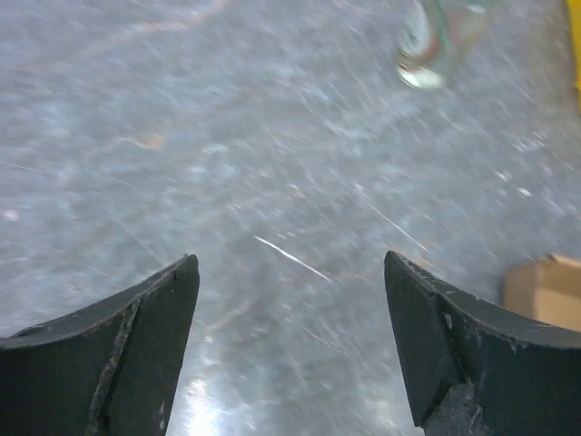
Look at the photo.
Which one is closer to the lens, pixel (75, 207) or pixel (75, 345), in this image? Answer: Pixel (75, 345)
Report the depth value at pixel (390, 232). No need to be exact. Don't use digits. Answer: Three hundred eight millimetres
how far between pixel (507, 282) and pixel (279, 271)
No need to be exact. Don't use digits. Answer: One hundred eighty-nine millimetres
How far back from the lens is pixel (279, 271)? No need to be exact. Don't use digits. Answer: Two hundred eighty-six millimetres
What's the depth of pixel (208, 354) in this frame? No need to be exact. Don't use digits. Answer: Two hundred fifty-eight millimetres
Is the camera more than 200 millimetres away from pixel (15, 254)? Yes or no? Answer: Yes
